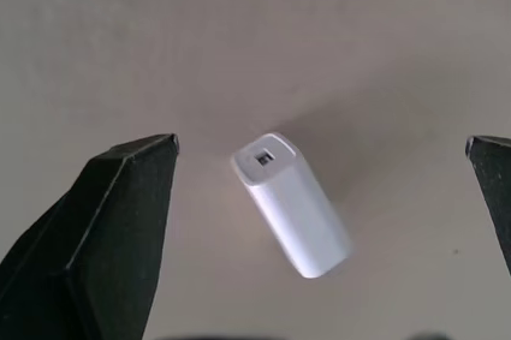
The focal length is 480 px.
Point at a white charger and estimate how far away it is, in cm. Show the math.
Position in the image: (283, 185)
Opposite edges: (255, 140), (331, 267)
Size in the image = √((331 - 255)² + (267 - 140)²) = 148 px
True size ≈ 5.7 cm
Distance from the camera = focal length × true size / size in the image = 480 × 5.7 / 148 = 18.5 cm
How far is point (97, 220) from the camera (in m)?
0.065
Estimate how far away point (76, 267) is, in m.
0.059
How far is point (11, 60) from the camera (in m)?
0.160
